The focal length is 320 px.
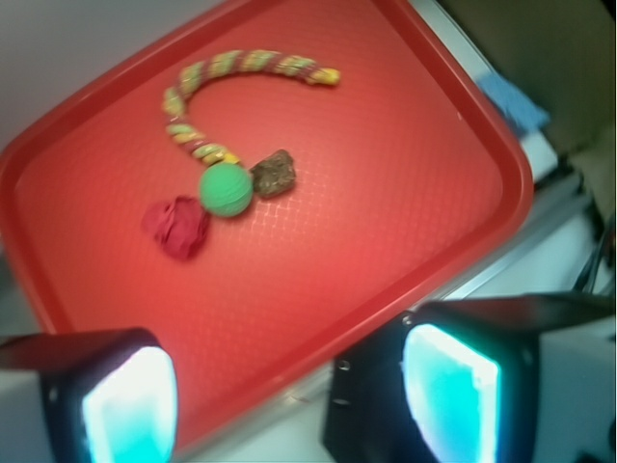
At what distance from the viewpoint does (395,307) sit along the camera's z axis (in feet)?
0.775

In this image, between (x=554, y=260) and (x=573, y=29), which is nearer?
(x=573, y=29)

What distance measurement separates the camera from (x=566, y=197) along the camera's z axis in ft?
0.832

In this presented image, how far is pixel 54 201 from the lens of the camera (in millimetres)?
269

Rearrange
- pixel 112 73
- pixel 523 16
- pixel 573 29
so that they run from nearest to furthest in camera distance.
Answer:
pixel 573 29
pixel 523 16
pixel 112 73

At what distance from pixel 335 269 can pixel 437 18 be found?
0.257 metres

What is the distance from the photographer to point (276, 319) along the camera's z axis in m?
0.252

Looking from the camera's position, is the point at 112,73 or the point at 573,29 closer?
the point at 573,29

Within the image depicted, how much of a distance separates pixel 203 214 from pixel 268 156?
0.239 ft

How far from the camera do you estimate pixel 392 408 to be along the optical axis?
224 millimetres

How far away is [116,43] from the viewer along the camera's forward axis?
0.913 ft

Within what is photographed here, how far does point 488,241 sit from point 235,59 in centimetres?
25.1

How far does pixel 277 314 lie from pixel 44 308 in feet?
0.621

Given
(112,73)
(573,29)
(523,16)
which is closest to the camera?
(573,29)

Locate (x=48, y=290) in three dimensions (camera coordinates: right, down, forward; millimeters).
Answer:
(-206, 46, 255)

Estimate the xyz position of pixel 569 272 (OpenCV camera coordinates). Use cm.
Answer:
(23.9, 3.1, 25.6)

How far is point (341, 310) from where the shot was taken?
0.251m

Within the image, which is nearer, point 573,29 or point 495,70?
point 573,29

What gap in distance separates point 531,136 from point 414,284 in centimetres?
17.9

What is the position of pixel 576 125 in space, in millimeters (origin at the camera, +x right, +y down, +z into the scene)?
(235, -91, 240)

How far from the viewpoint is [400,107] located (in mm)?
268

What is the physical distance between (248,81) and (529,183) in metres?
0.249

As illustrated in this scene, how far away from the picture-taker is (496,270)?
0.790 feet
